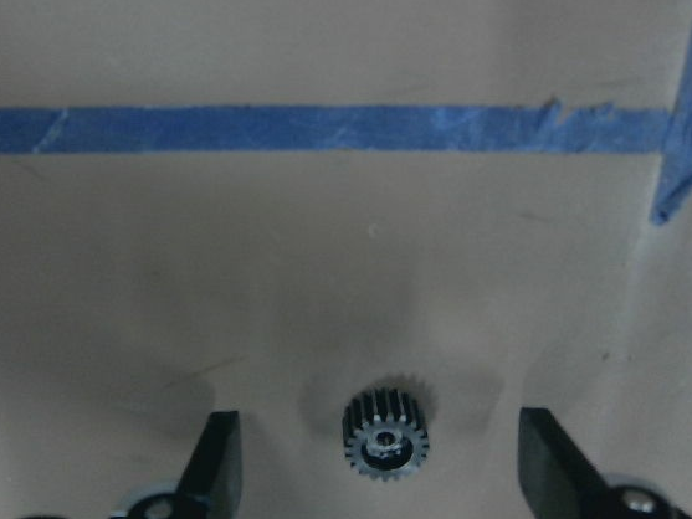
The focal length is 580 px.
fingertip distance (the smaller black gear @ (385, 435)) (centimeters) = 1
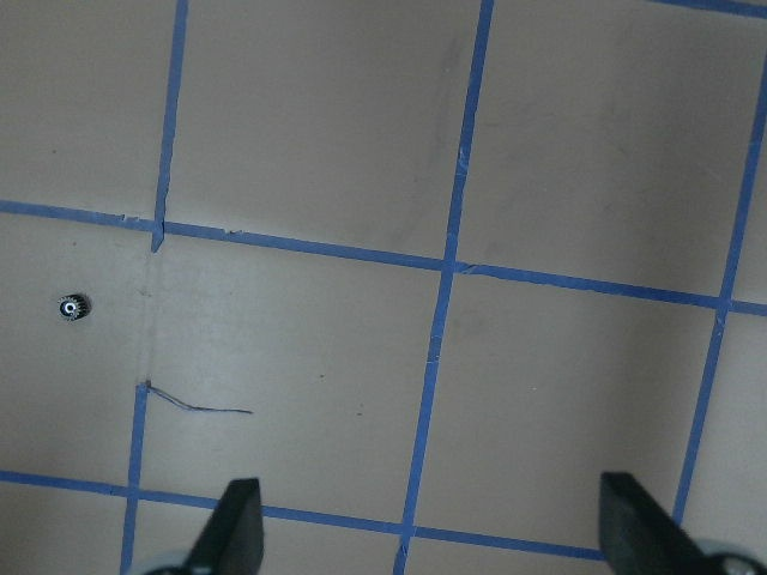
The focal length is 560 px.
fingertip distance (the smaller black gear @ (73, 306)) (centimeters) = 42
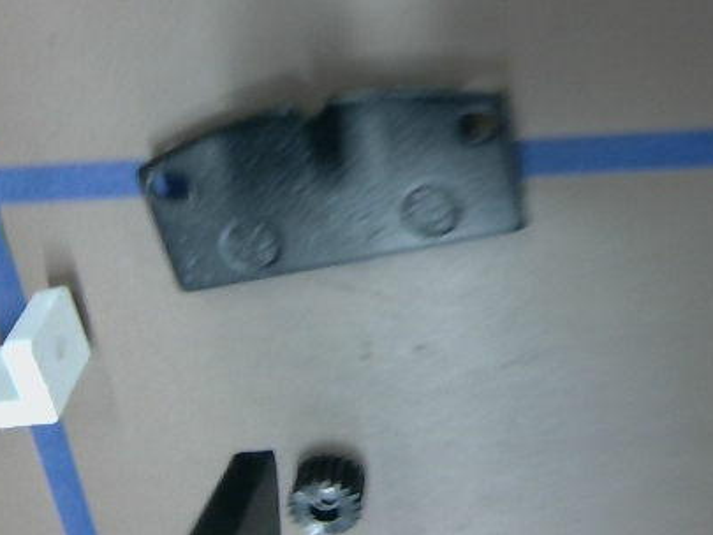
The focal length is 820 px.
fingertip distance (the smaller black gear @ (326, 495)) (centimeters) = 13
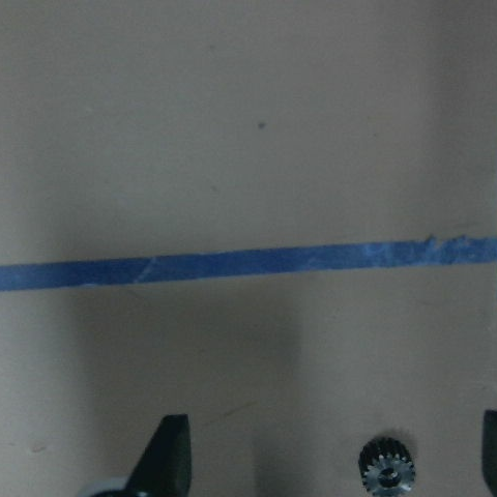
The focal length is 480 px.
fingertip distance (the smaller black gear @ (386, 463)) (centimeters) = 5
